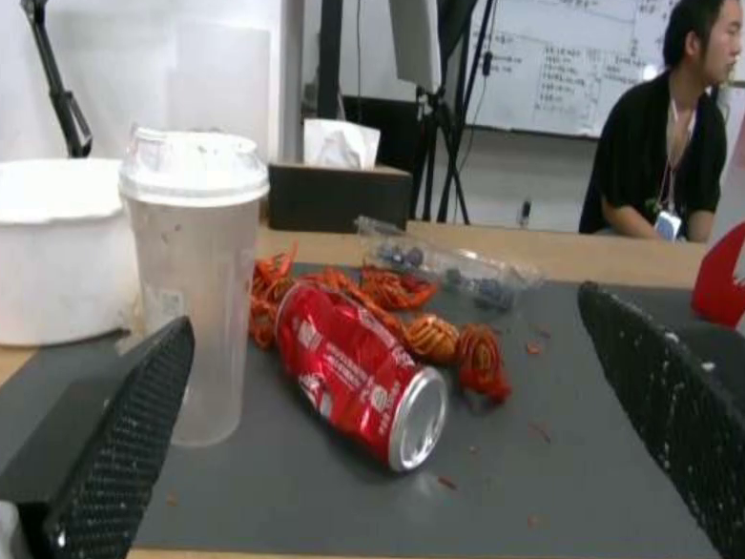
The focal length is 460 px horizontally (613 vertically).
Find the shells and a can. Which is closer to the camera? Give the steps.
Shells: at (422, 326), depth ≈ 41.4 cm
Can: at (358, 376), depth ≈ 30.3 cm
Compare the depths: 30.3 < 41.4
Closer to the camera: can
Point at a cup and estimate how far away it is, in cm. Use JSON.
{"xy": [195, 279], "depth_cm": 26.2}
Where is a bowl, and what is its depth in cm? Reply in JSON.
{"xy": [21, 246], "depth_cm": 35.2}
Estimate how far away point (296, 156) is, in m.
0.883
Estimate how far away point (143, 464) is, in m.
0.091
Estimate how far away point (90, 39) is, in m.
0.767
